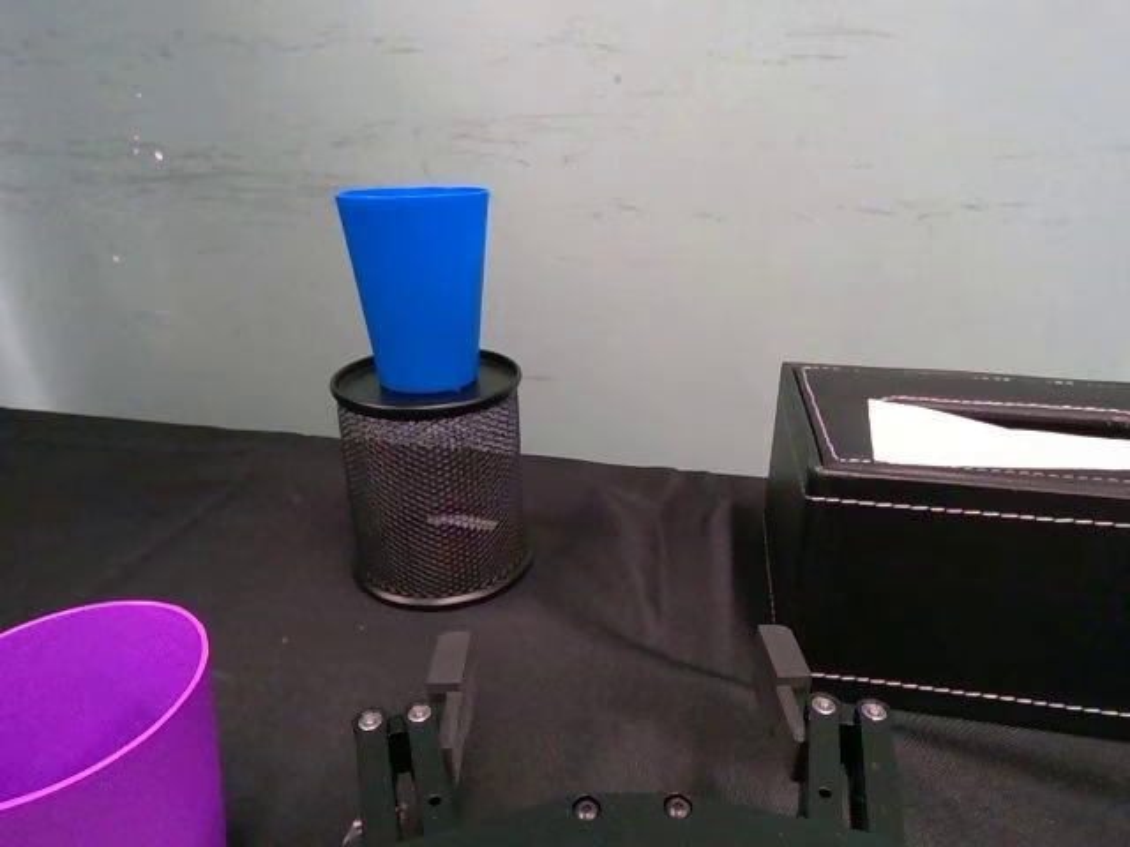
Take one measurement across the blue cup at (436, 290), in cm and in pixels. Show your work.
Physical size ~ 5.0 cm
Endpoints: (359, 290), (481, 290)
Size in pixels = 481 - 359 = 122 px
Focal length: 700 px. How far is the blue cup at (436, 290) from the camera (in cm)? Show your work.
Depth = focal length * physical size / size in pixels = 700 * 5.0 / 122 = 28.7 cm
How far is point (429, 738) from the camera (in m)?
0.134
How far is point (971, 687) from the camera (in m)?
0.244
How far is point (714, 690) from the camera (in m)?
0.262
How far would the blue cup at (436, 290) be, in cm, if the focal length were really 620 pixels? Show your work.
Depth = focal length * physical size / size in pixels = 620 * 5.0 / 122 = 25.4 cm
